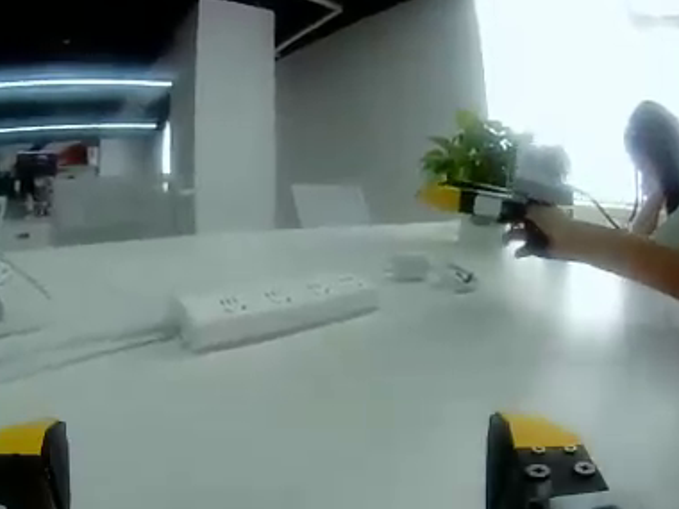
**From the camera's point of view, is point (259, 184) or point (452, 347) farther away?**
Point (259, 184)

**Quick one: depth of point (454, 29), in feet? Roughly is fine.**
7 ft

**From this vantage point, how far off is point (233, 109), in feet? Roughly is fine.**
9 ft

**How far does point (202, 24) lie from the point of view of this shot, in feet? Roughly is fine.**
8 ft

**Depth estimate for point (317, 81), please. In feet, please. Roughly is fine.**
10 ft

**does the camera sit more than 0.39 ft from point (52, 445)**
No

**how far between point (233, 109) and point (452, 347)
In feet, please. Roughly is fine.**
10 ft

